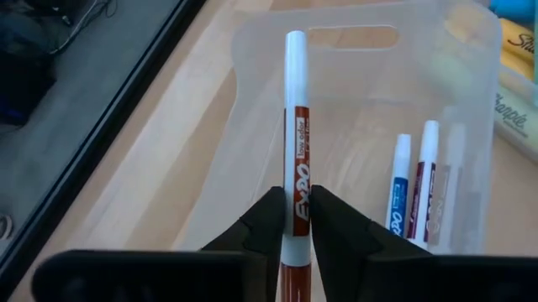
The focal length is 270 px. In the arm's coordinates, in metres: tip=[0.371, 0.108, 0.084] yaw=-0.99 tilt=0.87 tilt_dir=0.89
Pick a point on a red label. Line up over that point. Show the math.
Red label: pixel (303, 168)
Going straight down, the gripper lands at: (296, 200)
Error right in the picture ≈ 0.007 m
Error up in the picture ≈ 0.009 m
Picture right, in the arm's axes = (cos(yaw), sin(yaw)) = (cos(-0.99), sin(-0.99)) = (0.549, -0.836)
Picture up, in the arm's axes = (-sin(yaw), cos(yaw)) = (0.836, 0.549)
Move = error right × picture right + error up × picture up = 0.007 × (0.549, -0.836) + 0.009 × (0.836, 0.549) = (0.011, -0.001) m
Target = tip + move = (0.371, 0.108) + (0.011, -0.001) = (0.382, 0.107) m
Distance to move = √(0.011² + (-0.001)²) = 0.011 m
Lined up before the move (within 0.02 m)? 0.011 < 0.02, so yes
